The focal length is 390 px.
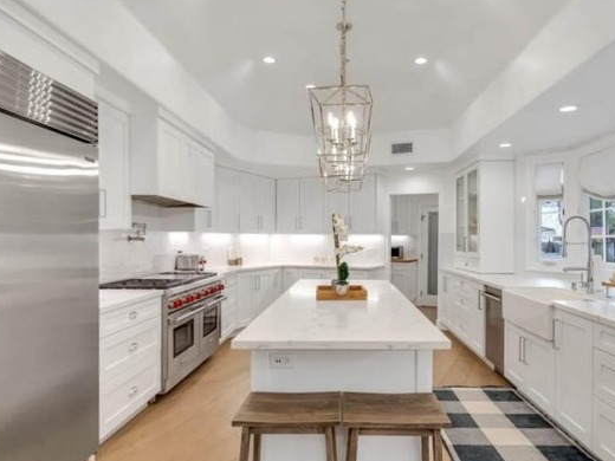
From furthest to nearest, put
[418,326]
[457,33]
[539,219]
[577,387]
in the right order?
[539,219], [457,33], [577,387], [418,326]

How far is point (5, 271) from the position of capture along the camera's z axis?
181 cm

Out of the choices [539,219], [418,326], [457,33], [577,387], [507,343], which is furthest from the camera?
[539,219]

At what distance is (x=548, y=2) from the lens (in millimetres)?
2304

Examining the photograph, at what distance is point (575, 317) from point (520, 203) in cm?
240

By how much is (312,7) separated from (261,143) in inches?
123

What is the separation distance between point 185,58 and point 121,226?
1564 millimetres

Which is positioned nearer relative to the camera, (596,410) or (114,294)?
(596,410)

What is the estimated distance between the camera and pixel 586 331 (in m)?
2.25

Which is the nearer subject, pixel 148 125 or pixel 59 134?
pixel 59 134

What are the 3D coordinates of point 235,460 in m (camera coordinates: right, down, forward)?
(-0.42, 1.41, 2.49)

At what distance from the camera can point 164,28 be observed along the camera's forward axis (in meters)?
3.12

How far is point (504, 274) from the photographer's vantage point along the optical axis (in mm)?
4410

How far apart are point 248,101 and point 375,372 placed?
364cm

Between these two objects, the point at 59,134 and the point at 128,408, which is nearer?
the point at 59,134

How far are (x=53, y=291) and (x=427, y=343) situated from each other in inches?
71.6

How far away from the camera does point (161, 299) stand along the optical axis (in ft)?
11.0

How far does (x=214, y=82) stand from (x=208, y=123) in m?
0.50

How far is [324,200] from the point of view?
6315 mm

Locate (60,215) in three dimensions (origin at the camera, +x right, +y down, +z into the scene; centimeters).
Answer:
(-122, -7, 213)

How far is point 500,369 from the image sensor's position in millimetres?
3562

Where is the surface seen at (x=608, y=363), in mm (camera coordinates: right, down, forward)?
(1708, 755, 2044)

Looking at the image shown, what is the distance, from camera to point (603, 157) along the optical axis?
3440 millimetres
